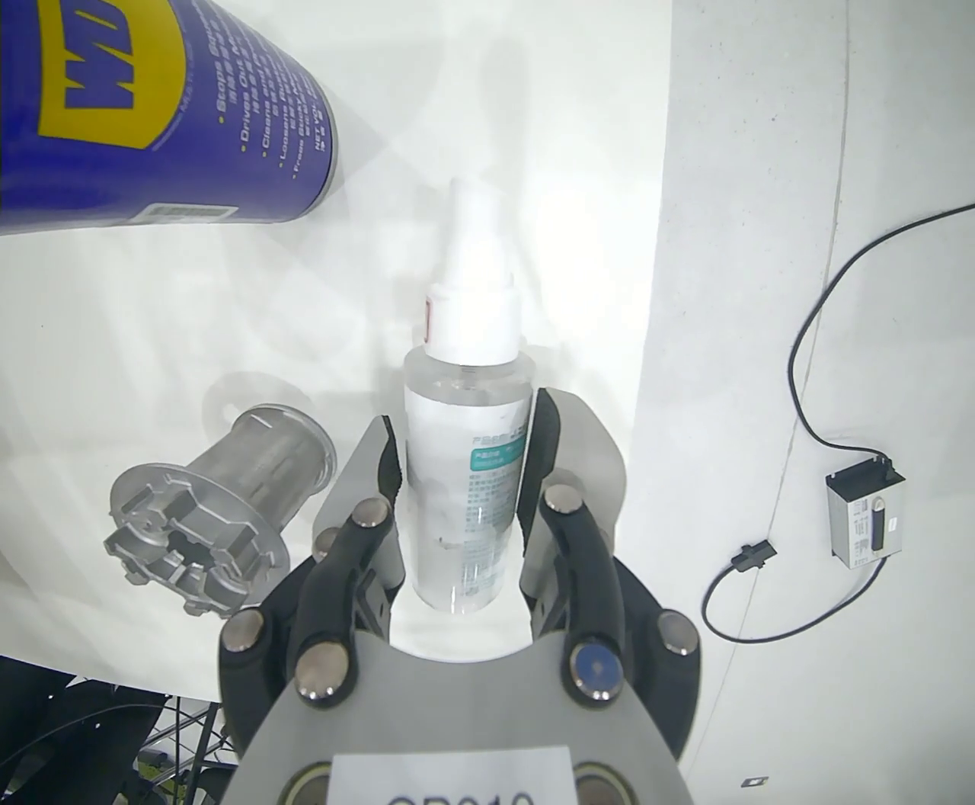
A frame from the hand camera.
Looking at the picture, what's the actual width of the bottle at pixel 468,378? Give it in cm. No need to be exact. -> about 3 centimetres
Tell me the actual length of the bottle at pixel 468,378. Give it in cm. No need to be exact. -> about 13 centimetres
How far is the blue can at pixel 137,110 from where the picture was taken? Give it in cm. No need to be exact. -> about 5 centimetres
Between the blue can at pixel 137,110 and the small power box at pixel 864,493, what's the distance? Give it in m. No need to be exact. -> about 1.09 metres
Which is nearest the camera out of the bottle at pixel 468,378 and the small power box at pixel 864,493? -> the bottle
